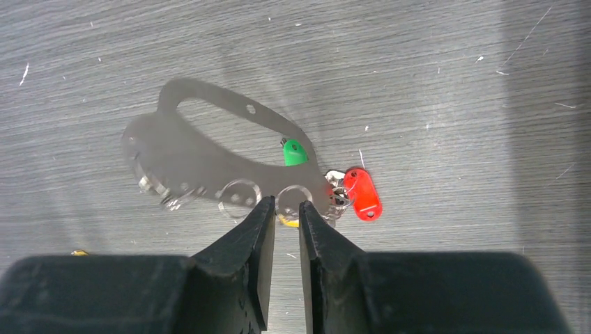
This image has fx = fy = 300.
Prompt: How far is the wood-grain table seen at [418, 83] from me, looking through this camera?
(1) 4.3 inches
(2) 8.4 inches
Response: (2)

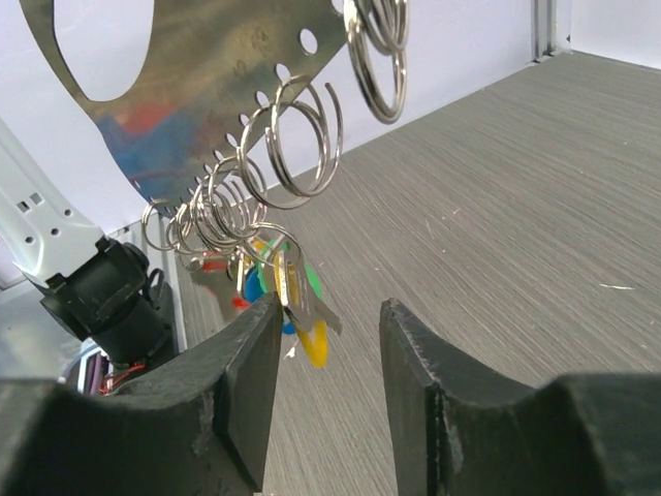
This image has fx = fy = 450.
Prompt: How far is the worktop seen at [576, 207] from me, looking through this camera?
(1) 18.1 inches
(2) 38.7 inches
Response: (1)

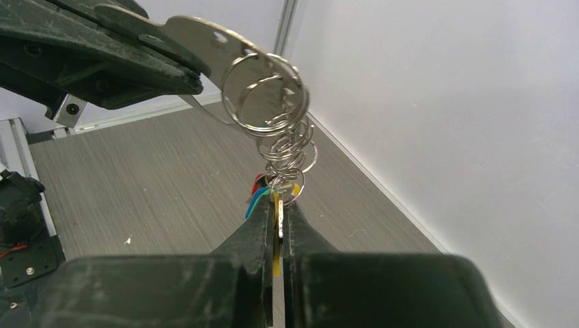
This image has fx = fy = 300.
Prompt: How far is the keys seen at [279, 217] from me, looking through this camera?
(1) 17.4 inches
(2) 8.8 inches
(3) 2.2 inches
(4) 4.4 inches
Response: (4)

